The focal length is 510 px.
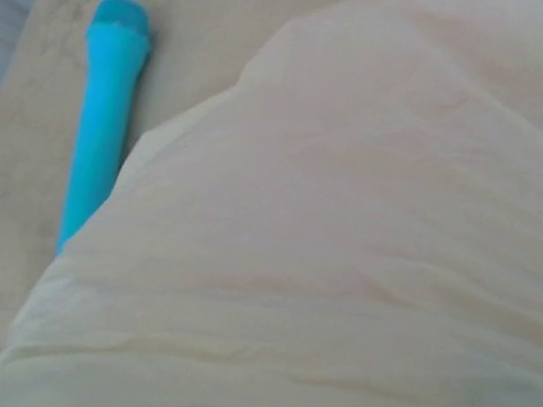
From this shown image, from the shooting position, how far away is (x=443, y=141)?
24.2 cm

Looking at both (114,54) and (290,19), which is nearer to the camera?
(290,19)

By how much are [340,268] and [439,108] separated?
9.3 cm

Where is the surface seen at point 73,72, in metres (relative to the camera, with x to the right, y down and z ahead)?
(-0.183, -0.121, 0.467)

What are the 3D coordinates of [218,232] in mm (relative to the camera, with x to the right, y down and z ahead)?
(-29, 16, 273)

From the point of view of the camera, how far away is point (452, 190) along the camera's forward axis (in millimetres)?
232

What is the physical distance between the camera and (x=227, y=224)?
0.273 m

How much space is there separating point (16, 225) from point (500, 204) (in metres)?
0.399

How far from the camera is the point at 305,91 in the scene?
0.964 feet

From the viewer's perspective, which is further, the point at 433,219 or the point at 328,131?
the point at 328,131

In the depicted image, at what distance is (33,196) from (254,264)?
273mm

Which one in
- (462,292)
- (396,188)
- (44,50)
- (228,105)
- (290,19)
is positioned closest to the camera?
(462,292)

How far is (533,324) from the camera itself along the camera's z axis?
20.0 centimetres

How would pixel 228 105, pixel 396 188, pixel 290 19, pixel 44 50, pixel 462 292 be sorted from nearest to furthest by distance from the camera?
pixel 462 292, pixel 396 188, pixel 228 105, pixel 290 19, pixel 44 50

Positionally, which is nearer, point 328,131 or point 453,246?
point 453,246

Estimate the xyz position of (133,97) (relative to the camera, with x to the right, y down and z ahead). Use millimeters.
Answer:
(-111, -85, 409)

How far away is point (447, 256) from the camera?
0.735 feet

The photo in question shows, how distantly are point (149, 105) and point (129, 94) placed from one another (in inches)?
0.66

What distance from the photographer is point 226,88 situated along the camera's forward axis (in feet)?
1.176

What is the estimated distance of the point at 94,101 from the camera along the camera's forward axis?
1.236 ft

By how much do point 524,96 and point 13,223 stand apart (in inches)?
16.37

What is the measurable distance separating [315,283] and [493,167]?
0.332ft

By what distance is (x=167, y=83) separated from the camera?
1.291 ft
